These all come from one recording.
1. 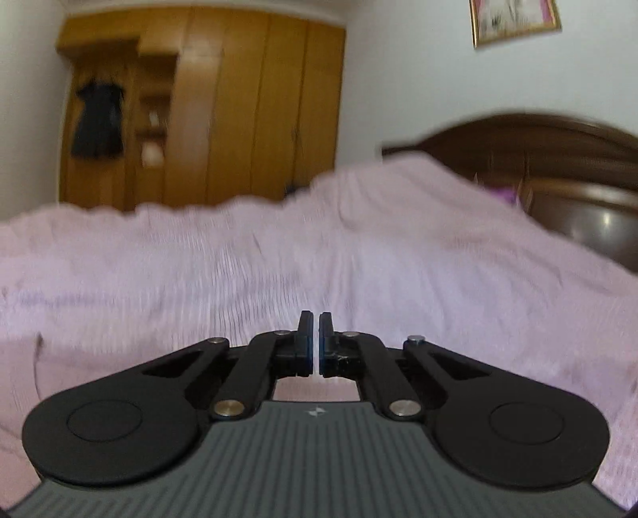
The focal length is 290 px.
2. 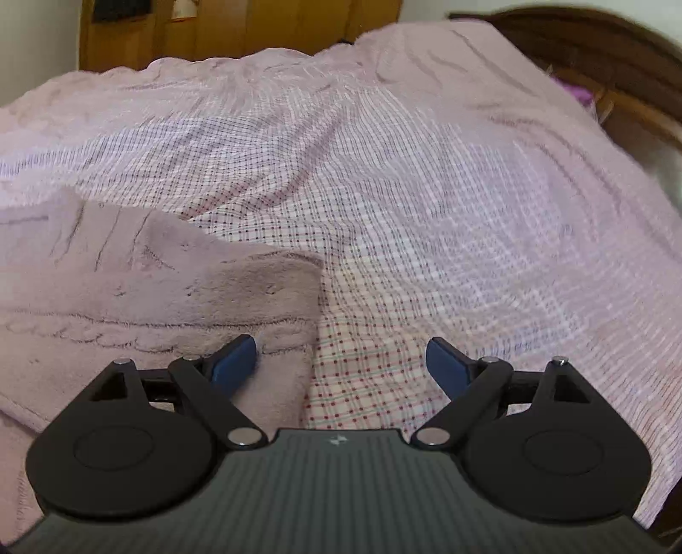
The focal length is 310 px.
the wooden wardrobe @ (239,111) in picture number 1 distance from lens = 9.5 ft
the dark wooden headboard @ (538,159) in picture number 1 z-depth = 3.4 ft
